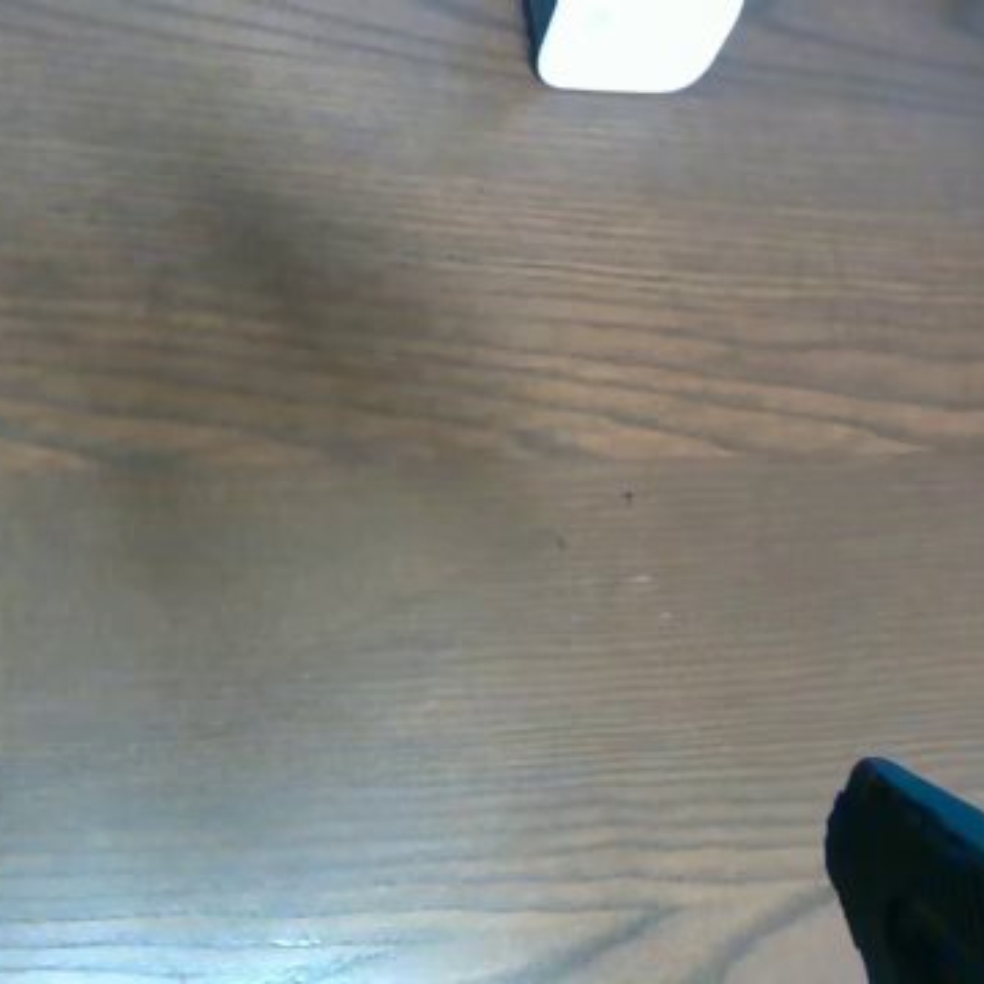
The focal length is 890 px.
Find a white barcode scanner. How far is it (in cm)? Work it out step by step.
Pixel: (619, 45)
Opposite edges: (534, 46), (722, 46)
Span in pixels = 722 - 534 = 188 px
Real span ~ 9.0 cm
Distance from the camera = focal length * real span / span in pixels = 890 * 9.0 / 188 = 42.6 cm
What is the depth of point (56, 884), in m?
0.30
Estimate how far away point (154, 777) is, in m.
0.31
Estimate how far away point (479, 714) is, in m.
0.34
